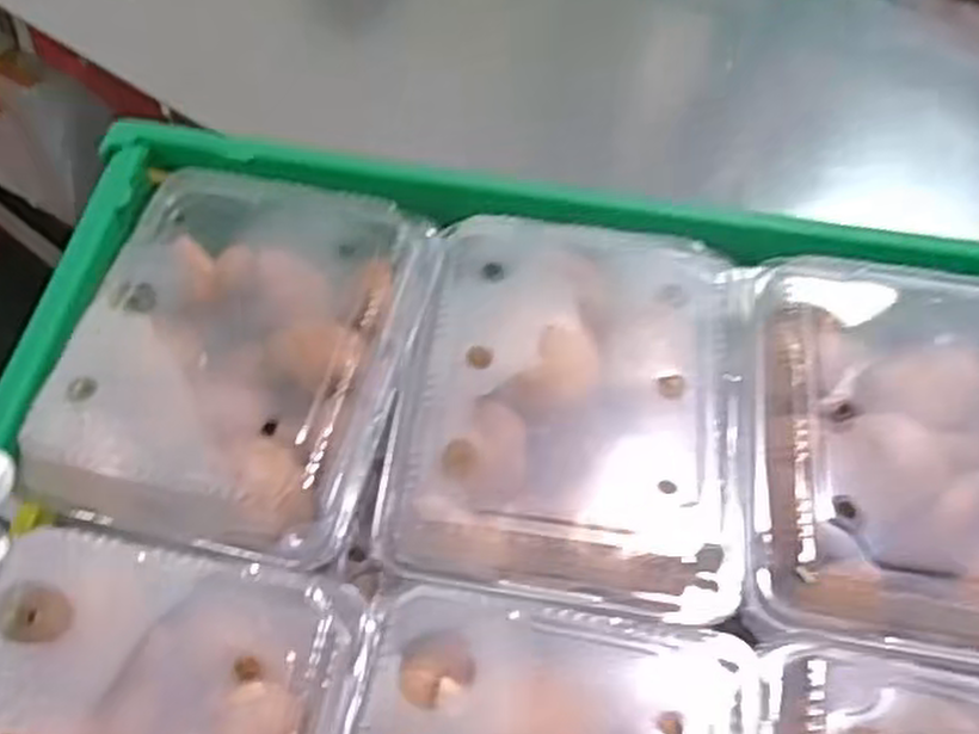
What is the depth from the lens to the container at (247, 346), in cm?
36.8
